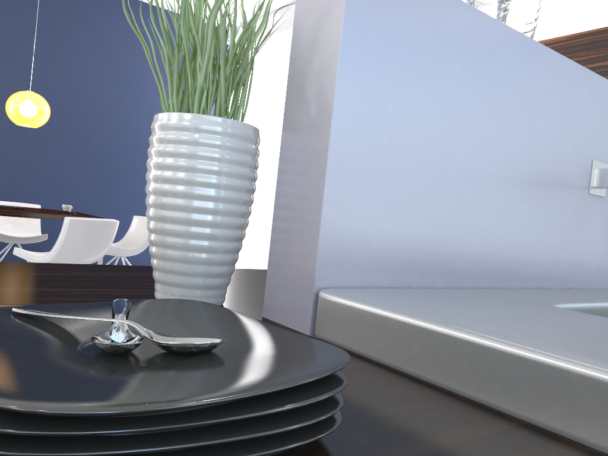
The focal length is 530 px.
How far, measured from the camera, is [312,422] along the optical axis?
279 mm

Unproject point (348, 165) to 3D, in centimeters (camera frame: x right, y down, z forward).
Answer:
(5, -7, 61)

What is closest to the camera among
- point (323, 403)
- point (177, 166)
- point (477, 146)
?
point (323, 403)

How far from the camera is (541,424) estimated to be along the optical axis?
379 mm

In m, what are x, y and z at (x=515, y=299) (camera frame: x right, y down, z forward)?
(0.27, 0.09, 0.68)

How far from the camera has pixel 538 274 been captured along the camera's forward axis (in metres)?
0.88

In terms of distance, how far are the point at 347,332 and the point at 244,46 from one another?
17.3 inches

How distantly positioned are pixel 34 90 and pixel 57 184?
3.64 feet

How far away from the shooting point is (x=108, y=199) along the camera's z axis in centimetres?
668

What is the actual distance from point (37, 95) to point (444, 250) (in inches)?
190

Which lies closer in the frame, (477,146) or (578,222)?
(477,146)

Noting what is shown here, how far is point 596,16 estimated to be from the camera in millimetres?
3719

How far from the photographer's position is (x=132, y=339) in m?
0.35

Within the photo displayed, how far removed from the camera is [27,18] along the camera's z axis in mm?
5978

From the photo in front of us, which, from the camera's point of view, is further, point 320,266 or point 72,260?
point 72,260

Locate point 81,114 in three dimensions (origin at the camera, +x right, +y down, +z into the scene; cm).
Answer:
(-271, -138, 640)

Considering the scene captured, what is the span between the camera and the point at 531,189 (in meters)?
0.85

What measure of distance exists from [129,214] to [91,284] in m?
6.39

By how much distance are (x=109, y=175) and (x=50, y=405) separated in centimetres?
691

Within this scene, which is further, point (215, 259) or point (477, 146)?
point (477, 146)

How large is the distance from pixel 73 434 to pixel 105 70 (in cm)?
705

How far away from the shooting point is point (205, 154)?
65 centimetres

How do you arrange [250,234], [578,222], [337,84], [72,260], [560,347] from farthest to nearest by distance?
[250,234], [72,260], [578,222], [337,84], [560,347]
